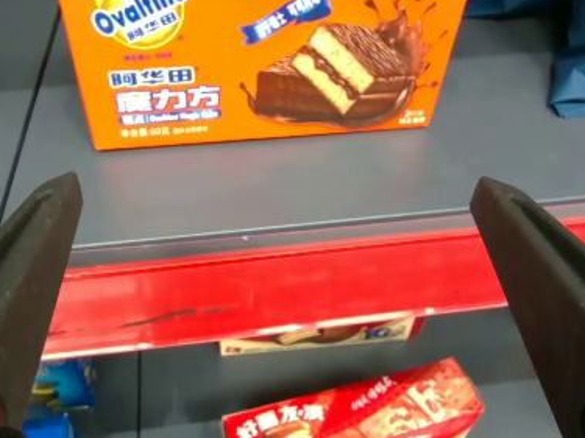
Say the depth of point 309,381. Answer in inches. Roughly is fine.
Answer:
25 in
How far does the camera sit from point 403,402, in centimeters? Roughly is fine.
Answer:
51 cm
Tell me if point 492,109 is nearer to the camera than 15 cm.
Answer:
no
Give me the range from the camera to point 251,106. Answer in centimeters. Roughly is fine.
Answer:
26 cm
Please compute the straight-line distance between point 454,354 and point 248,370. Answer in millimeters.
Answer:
261 mm
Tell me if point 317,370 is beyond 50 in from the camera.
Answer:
no
